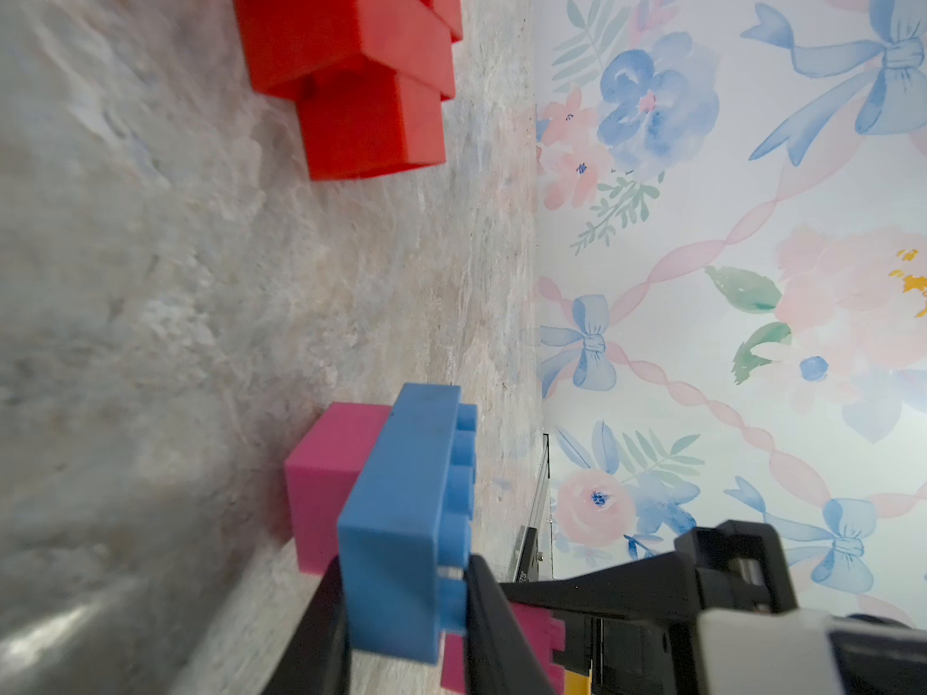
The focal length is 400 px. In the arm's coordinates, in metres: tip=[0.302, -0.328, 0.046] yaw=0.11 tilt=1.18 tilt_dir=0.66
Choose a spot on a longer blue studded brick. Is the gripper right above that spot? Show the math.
Longer blue studded brick: at (403, 511)
Where the gripper would land: (313, 546)
Gap right in the image ≈ -0.020 m (as if seen from straight overhead; perspective puts the point's pixel right of the landing spot)
Gap up in the image ≈ 0.020 m
Image right, in the arm's axes = (cos(yaw), sin(yaw)) = (cos(0.11), sin(0.11)) = (0.994, 0.110)
Image up, in the arm's axes = (-sin(yaw), cos(yaw)) = (-0.110, 0.994)
Move = gap right × image right + gap up × image up = -0.020 × (0.994, 0.110) + 0.020 × (-0.110, 0.994) = (-0.022, 0.018) m
New position = tip + move = (0.302, -0.328) + (-0.022, 0.018) = (0.280, -0.310) m
Distance to move = √((-0.022)² + 0.018²) = 0.028 m
Lined up (within 0.02 m)? 0.028 ≥ 0.02, so no
